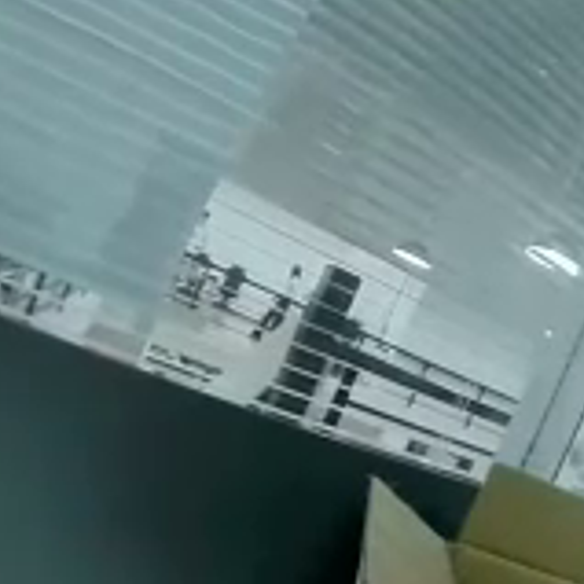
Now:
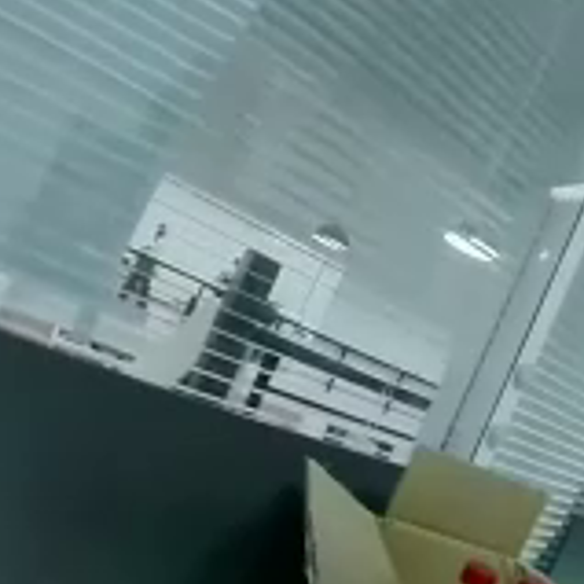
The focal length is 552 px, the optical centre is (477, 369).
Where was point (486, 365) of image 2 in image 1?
[570, 380]
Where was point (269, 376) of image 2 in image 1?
[349, 391]
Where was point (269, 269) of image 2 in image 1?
[350, 283]
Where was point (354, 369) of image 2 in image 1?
[434, 384]
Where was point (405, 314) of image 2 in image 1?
[484, 328]
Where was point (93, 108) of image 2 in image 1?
[158, 118]
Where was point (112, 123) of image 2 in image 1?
[177, 133]
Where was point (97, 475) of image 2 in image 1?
[157, 491]
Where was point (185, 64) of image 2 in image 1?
[250, 72]
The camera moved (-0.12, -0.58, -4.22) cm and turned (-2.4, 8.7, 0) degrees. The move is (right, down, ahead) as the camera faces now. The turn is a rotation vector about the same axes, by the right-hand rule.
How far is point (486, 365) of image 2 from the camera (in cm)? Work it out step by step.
In image 1: (570, 380)
Lens distortion: small
Without the rotation = (570, 380) rotated by (2.4, -8.7, 0) degrees = (485, 357)
Shift in y = 357 - 365 = -8 px, too small to triangulate
Estimated depth: about 79.2 cm
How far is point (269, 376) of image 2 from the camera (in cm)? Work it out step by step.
In image 1: (349, 391)
Lens distortion: too large to triangulate
Estimated depth: about 60.7 cm
